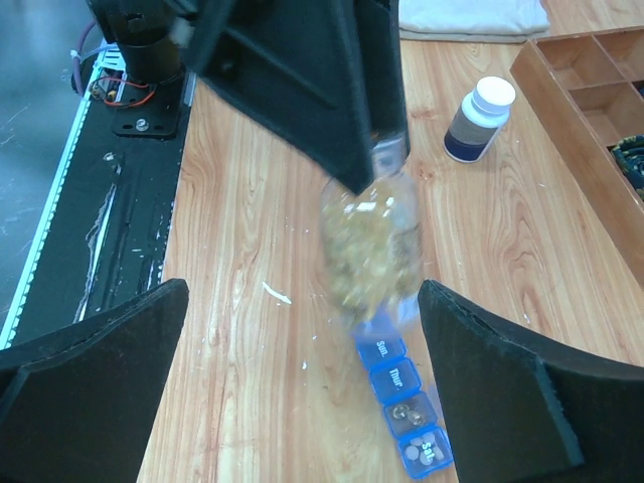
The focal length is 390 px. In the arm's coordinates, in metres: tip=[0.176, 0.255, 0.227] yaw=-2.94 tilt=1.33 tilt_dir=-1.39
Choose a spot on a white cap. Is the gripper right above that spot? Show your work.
White cap: at (495, 95)
Where the gripper would land: (290, 372)
Error right in the image ≈ 0.192 m
Error up in the image ≈ 0.249 m
Image right, in the arm's axes = (cos(yaw), sin(yaw)) = (cos(-2.94), sin(-2.94)) = (-0.980, -0.200)
Image up, in the arm's axes = (-sin(yaw), cos(yaw)) = (0.200, -0.980)
Move = error right * image right + error up * image up = 0.192 * (-0.980, -0.200) + 0.249 * (0.200, -0.980) = (-0.138, -0.282) m
Goal = tip + move = (0.176, 0.255) + (-0.138, -0.282) = (0.038, -0.027) m
Length of the move = sqrt((-0.138)^2 + (-0.282)^2) = 0.314 m
Lined up (within 0.02 m)? 0.314 >= 0.02, so no
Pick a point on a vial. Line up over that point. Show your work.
Vial: at (481, 116)
Where the gripper would land: (290, 372)
Error right in the image ≈ 0.185 m
Error up in the image ≈ 0.240 m
Image right, in the arm's axes = (cos(yaw), sin(yaw)) = (cos(-2.94), sin(-2.94)) = (-0.980, -0.200)
Image up, in the arm's axes = (-sin(yaw), cos(yaw)) = (0.200, -0.980)
Move = error right * image right + error up * image up = 0.185 * (-0.980, -0.200) + 0.240 * (0.200, -0.980) = (-0.133, -0.272) m
Goal = tip + move = (0.176, 0.255) + (-0.133, -0.272) = (0.043, -0.017) m
Length of the move = sqrt((-0.133)^2 + (-0.272)^2) = 0.303 m
Lined up already (within 0.02 m)? 0.303 >= 0.02, so no
